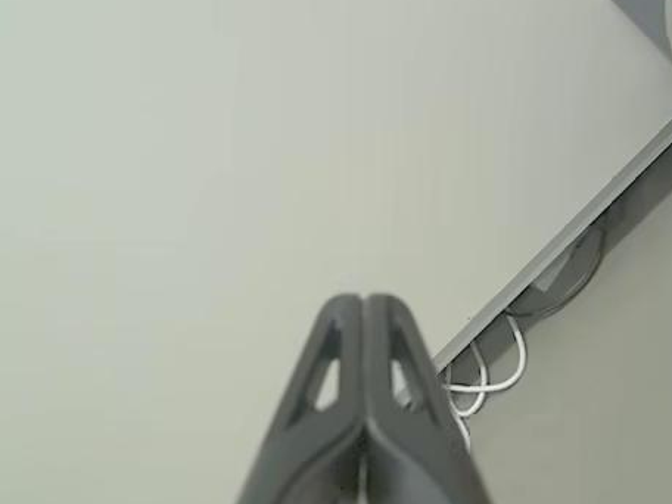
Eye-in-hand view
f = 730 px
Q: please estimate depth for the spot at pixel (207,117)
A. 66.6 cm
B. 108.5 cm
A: A.
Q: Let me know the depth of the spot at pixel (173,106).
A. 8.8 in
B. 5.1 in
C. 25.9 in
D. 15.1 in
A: C.
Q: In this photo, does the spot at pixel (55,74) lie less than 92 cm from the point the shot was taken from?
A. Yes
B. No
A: A.
